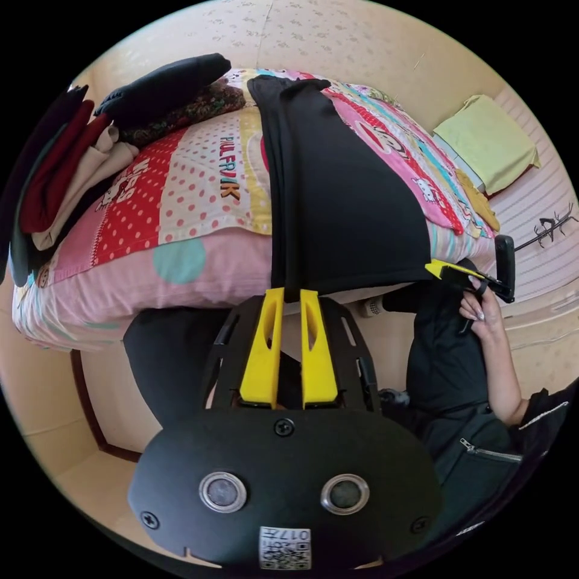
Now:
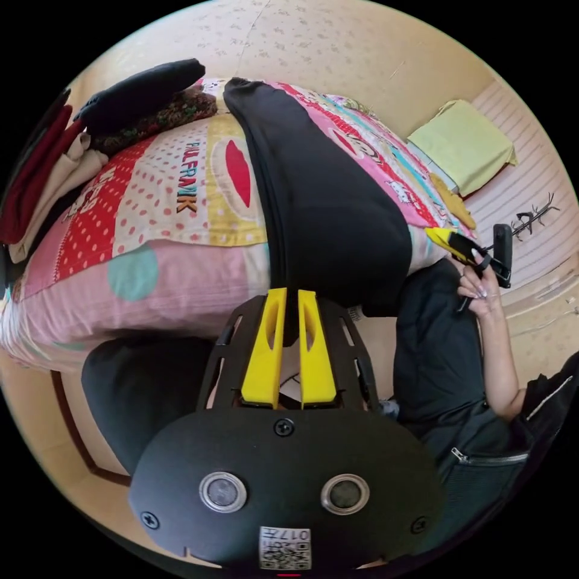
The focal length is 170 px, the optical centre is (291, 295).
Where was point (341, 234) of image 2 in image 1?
[369, 231]
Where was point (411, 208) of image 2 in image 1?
[435, 207]
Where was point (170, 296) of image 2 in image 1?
[215, 281]
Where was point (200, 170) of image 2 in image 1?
[239, 164]
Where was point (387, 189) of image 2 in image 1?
[413, 186]
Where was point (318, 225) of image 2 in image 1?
[349, 221]
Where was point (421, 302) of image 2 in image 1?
[440, 299]
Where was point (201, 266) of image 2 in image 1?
[245, 254]
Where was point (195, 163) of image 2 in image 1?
[232, 157]
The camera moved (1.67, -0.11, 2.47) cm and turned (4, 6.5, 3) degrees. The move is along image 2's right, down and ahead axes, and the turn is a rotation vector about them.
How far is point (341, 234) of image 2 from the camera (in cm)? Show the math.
In image 1: (369, 231)
Lens distortion: too large to triangulate
Estimated depth ≈ 21.8 cm
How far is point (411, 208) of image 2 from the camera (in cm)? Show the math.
In image 1: (435, 207)
Lens distortion: too large to triangulate
Estimated depth ≈ 33.2 cm
